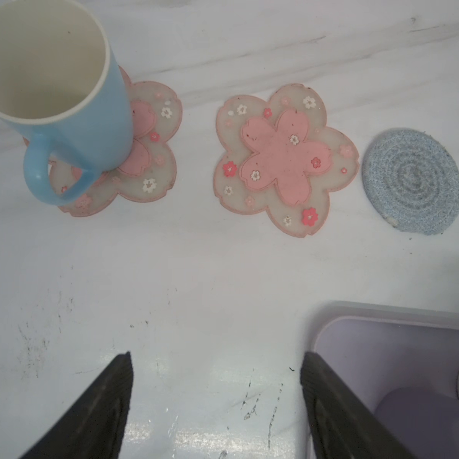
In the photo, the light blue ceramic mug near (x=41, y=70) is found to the left of the gripper.
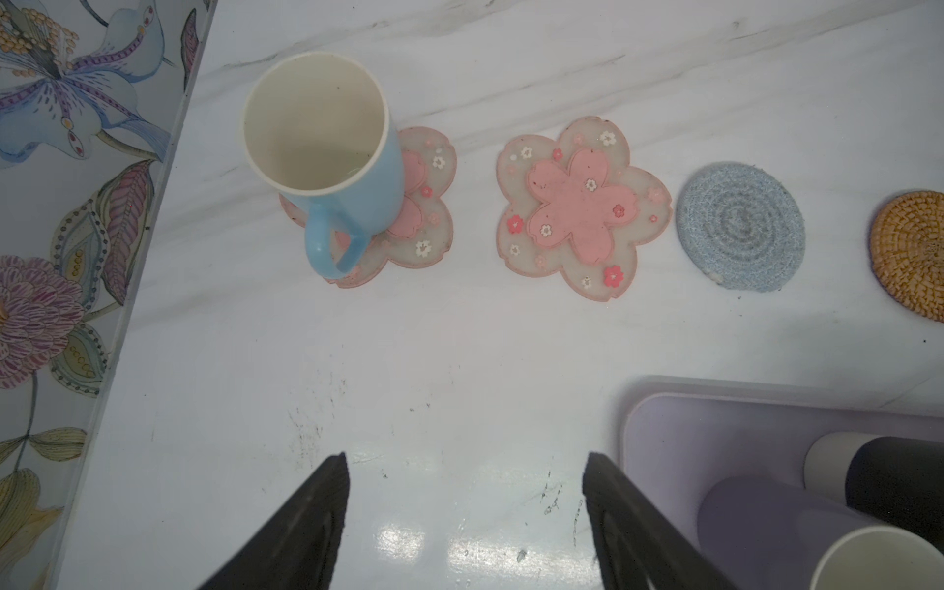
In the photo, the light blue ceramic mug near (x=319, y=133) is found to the left of the gripper.
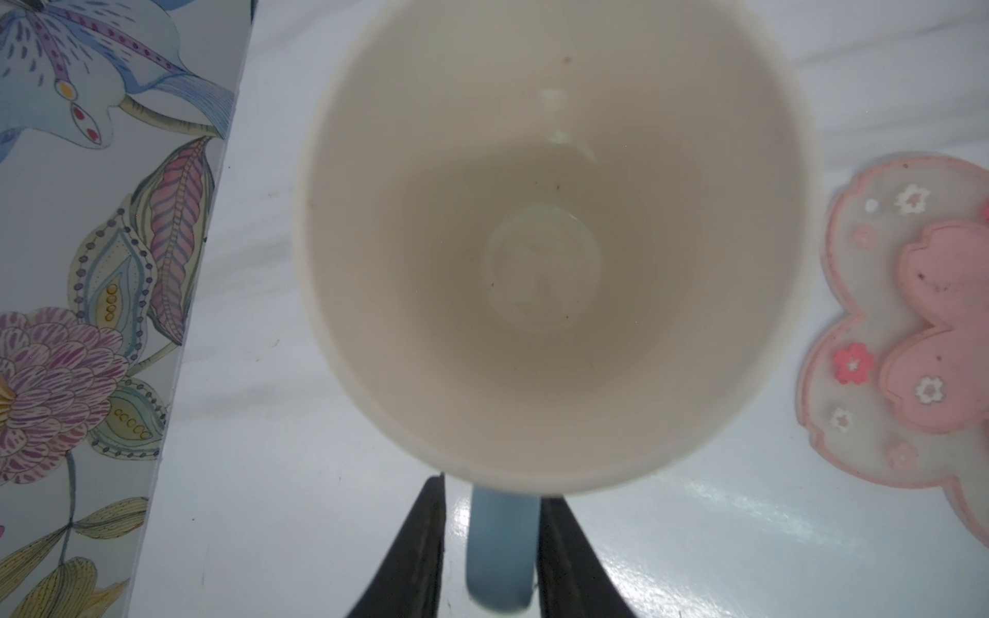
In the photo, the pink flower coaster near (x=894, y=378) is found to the right of the gripper.
